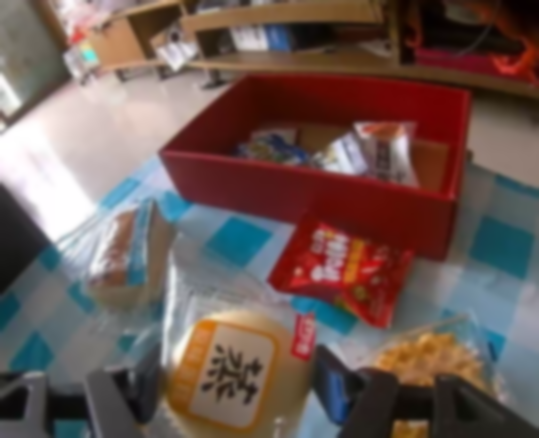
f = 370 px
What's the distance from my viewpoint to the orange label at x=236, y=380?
~4.1 in

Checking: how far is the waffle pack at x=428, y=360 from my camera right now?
~8.0 in

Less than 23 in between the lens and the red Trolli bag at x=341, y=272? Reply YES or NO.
YES

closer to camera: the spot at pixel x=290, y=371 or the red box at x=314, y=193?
the spot at pixel x=290, y=371

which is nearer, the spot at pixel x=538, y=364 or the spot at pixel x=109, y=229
the spot at pixel x=538, y=364

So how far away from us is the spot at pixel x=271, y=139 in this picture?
~16.4 in

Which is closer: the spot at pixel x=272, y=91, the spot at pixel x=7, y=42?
the spot at pixel x=272, y=91

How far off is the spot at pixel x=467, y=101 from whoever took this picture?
~12.6 in

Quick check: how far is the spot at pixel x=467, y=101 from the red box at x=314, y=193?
~7.6 in

